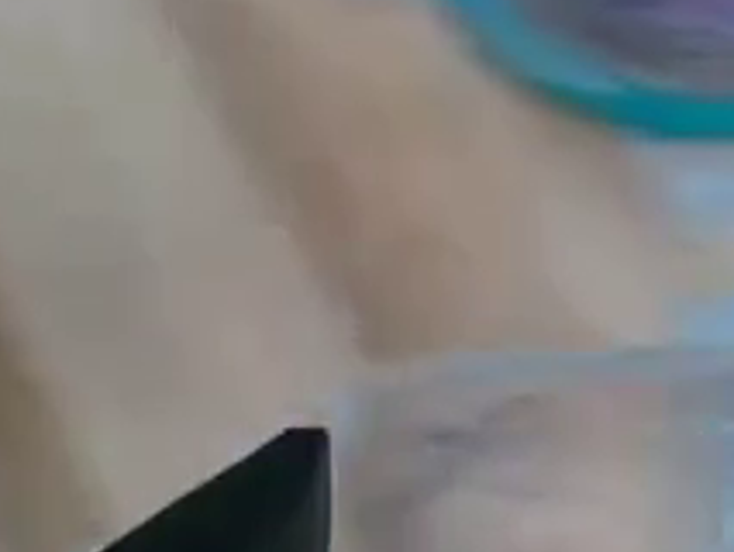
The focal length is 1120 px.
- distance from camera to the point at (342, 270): 0.279 metres
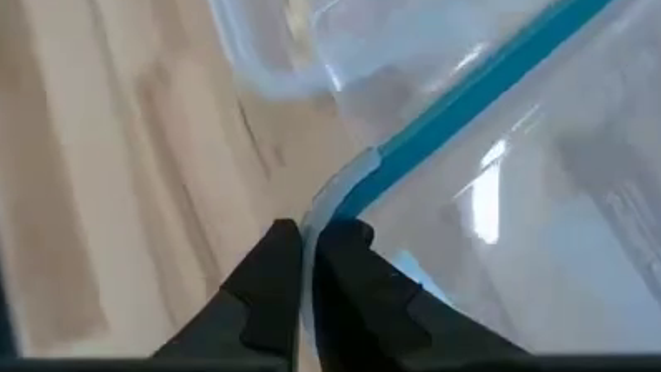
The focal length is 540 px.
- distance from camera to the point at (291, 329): 0.064 metres
